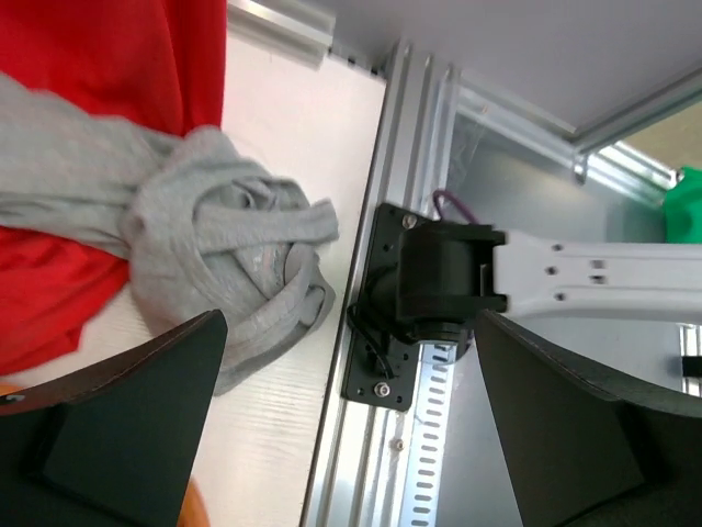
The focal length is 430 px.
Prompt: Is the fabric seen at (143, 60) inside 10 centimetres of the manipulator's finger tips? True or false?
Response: false

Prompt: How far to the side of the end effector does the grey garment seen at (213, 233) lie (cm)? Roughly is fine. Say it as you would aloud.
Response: left ten centimetres

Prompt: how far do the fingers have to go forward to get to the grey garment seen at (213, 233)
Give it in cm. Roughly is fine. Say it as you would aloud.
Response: fourteen centimetres

